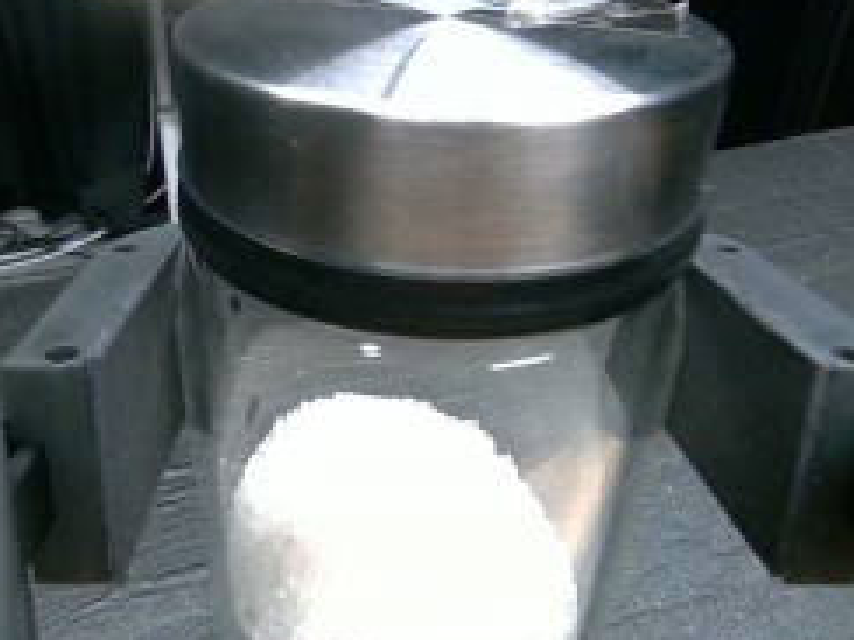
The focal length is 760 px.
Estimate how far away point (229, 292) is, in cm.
7.5
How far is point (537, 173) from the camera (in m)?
0.062
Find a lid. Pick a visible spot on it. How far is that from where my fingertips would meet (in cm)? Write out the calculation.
Where the fingertips would meet: pixel (404, 285), depth: about 11.4 cm
Lid: pixel (446, 159), depth: about 6.1 cm
Ahead = object depth - fingertip depth = 6.1 - 11.4 = -5.3 cm
Right of the fingertips: about -0.1 cm
Down from the fingertips: about -1.4 cm
Straight-line distance = sqrt(ahead^2 + right^2 + down^2) = sqrt((-5.3)^2 + (-0.1)^2 + (-1.4)^2) = 5.5 cm
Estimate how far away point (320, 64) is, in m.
0.068
